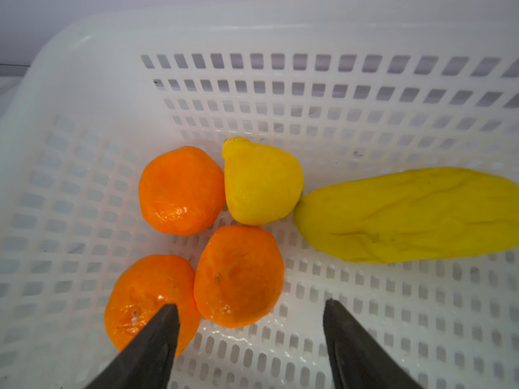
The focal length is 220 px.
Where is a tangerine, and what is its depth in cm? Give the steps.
Pixel: (240, 272)
Endpoints: (197, 268), (282, 285)
Apparent size = sqrt((282 - 197)^2 + (285 - 268)^2) = 87 px
Real size ≈ 5.3 cm
Distance = focal length * real size / apparent size = 220 * 5.3 / 87 = 13.4 cm
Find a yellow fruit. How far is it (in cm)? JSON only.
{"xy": [441, 212], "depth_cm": 10.8}
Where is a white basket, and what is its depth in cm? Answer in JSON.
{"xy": [448, 91], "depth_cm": 9.9}
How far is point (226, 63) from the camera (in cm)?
11.3
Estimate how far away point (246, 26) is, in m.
0.10
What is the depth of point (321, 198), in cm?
13.3
